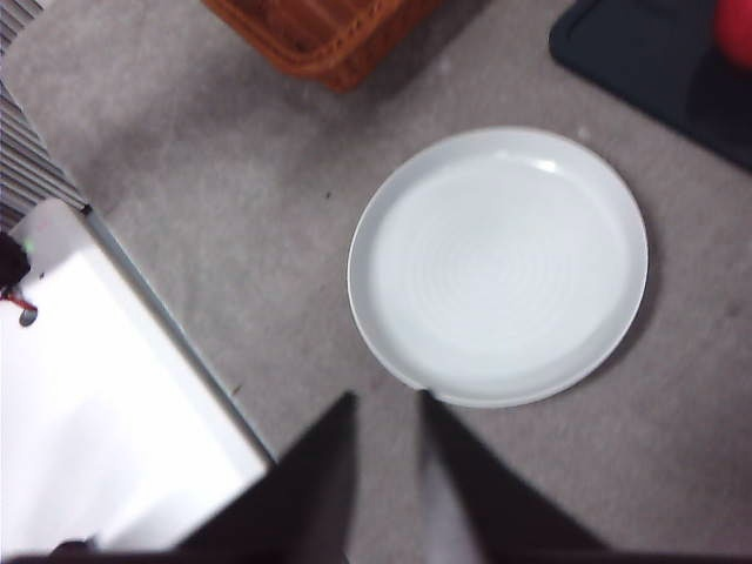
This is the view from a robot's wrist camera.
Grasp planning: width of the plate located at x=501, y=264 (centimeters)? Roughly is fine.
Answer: 19 centimeters
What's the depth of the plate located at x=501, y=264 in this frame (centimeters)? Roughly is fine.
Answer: 35 centimeters
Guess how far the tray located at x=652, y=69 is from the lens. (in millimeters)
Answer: 360 millimeters
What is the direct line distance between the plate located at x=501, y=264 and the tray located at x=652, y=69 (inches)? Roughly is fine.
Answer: 7 inches
